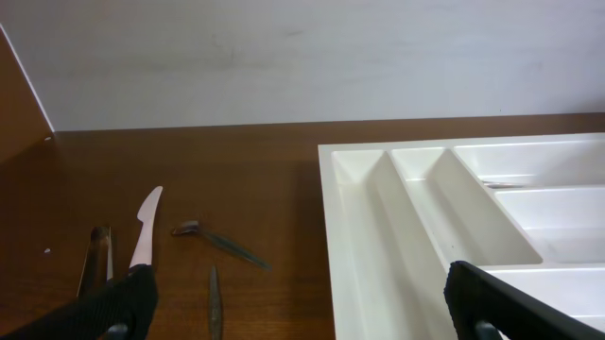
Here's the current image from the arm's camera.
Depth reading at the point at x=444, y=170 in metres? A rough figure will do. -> 0.40
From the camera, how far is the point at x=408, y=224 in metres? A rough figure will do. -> 0.33
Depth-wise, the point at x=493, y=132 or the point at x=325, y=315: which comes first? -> point at x=325, y=315
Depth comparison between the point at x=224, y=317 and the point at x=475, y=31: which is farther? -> point at x=475, y=31
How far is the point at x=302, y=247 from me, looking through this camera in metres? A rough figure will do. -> 0.33
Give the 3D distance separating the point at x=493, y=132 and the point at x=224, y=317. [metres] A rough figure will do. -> 0.52
